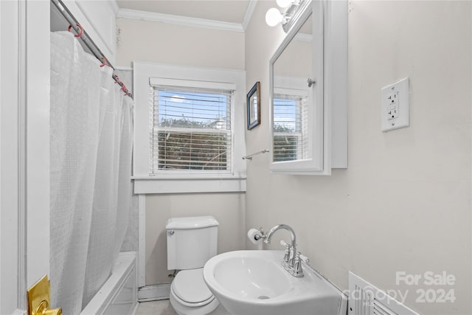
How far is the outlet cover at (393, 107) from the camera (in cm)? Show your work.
Edge pixels: (396, 81), (395, 129)
Physical size ≈ 12.6 cm
Size in pixels = √((396 - 395)² + (129 - 81)²) = 48 px
Focal length ≈ 240 px
Distance = focal length · physical size / size in pixels = 240 · 12.6 / 48 = 63.0 cm
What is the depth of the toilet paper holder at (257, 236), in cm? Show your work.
Edge pixels: (247, 236), (265, 236)
Physical size ≈ 9.3 cm
Size in pixels = 265 - 247 = 18 px
Distance = focal length · physical size / size in pixels = 240 · 9.3 / 18 = 124.0 cm
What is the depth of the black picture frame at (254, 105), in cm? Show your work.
Edge pixels: (254, 84), (254, 127)
Physical size ≈ 33.6 cm
Size in pixels = 127 - 84 = 43 px
Distance = focal length · physical size / size in pixels = 240 · 33.6 / 43 = 187.5 cm
